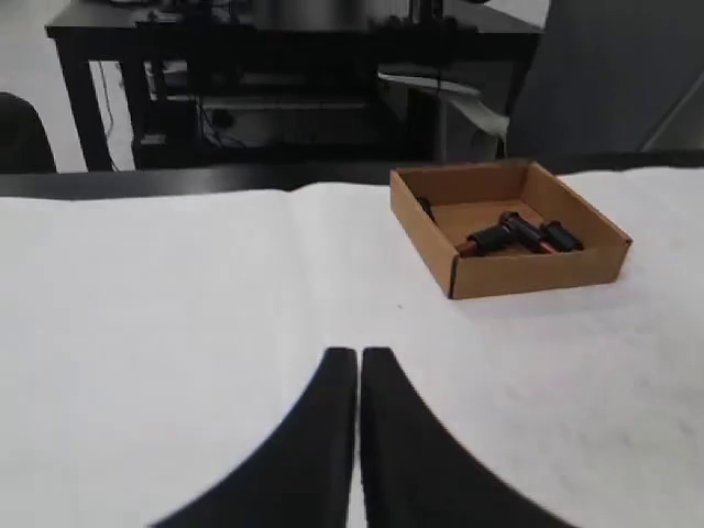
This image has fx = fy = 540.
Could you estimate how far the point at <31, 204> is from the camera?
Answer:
508 millimeters
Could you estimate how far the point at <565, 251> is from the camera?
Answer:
470 millimeters
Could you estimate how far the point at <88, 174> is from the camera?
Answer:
573 millimeters
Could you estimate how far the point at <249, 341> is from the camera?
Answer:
369 millimeters
